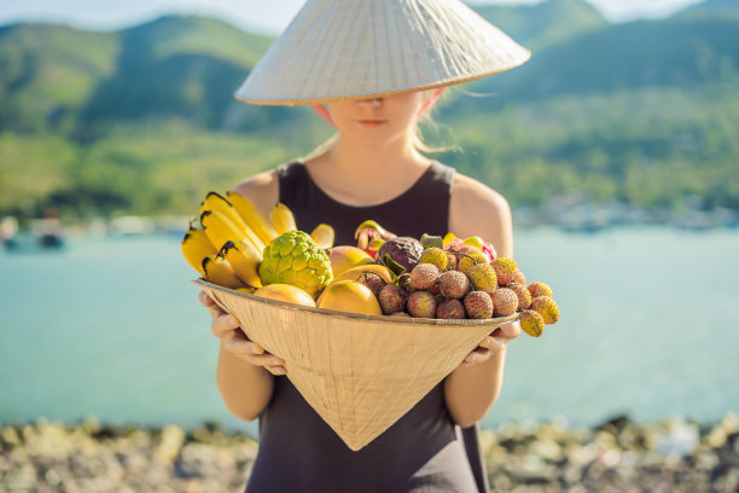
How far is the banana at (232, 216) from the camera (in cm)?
129.9
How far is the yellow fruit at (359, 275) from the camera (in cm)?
107.3
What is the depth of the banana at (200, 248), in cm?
125.3
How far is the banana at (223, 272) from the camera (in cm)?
115.3
